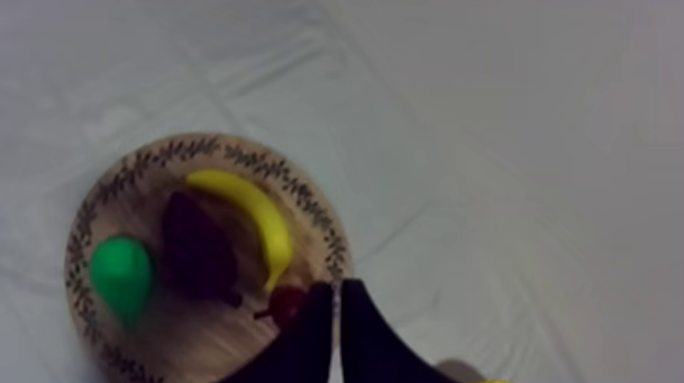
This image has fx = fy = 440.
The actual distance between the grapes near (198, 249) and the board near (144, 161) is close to 12.0cm.
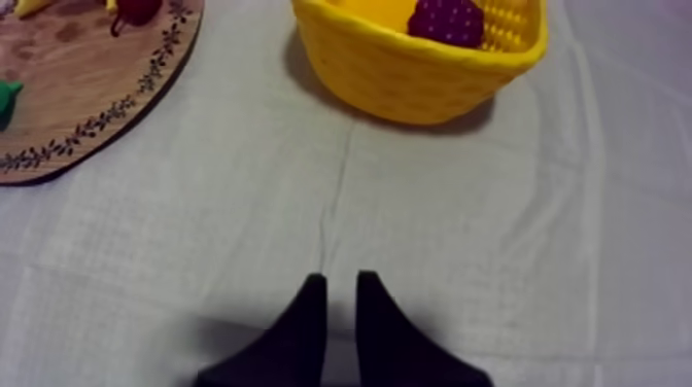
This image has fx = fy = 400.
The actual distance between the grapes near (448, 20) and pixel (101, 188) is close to 29.5cm.
